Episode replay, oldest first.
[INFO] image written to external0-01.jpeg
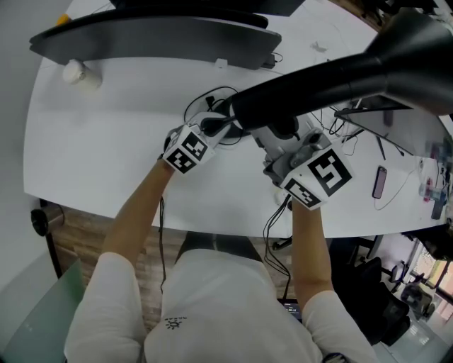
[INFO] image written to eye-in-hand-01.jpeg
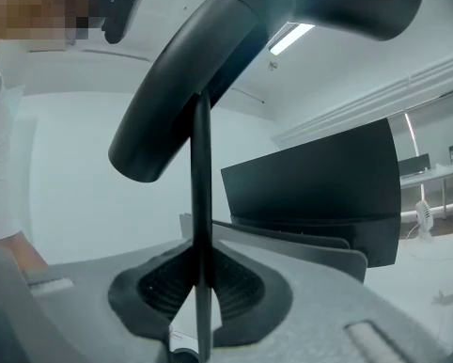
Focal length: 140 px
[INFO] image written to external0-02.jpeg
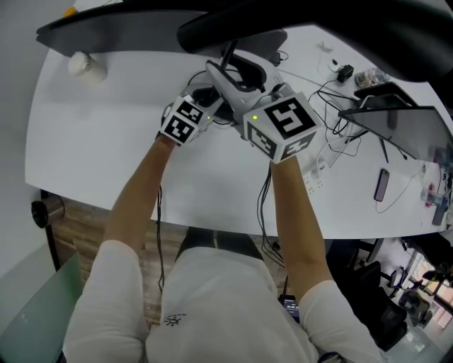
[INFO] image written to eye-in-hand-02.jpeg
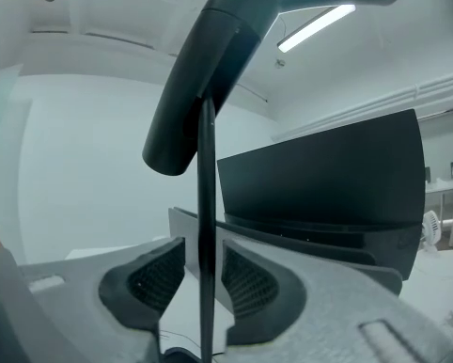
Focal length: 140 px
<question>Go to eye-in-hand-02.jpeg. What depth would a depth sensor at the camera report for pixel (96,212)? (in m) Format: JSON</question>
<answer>{"result_m": 1.0}</answer>
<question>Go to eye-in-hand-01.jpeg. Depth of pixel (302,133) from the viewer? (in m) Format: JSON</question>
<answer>{"result_m": 2.9}</answer>
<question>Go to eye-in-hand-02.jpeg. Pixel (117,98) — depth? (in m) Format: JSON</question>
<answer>{"result_m": 1.1}</answer>
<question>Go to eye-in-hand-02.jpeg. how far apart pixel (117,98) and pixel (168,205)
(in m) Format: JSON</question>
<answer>{"result_m": 1.3}</answer>
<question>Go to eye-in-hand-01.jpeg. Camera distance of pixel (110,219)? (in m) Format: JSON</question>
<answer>{"result_m": 1.1}</answer>
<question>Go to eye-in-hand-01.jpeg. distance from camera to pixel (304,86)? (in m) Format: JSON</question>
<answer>{"result_m": 2.7}</answer>
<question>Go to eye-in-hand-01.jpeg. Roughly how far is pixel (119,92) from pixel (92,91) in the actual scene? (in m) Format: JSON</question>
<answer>{"result_m": 0.4}</answer>
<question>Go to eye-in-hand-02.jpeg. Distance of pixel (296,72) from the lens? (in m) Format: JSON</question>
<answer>{"result_m": 2.5}</answer>
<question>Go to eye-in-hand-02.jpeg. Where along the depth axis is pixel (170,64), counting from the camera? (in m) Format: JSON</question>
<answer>{"result_m": 1.7}</answer>
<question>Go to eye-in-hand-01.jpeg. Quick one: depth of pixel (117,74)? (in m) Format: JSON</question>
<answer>{"result_m": 1.2}</answer>
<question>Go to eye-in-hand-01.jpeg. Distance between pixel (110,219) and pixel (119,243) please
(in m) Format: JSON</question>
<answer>{"result_m": 0.3}</answer>
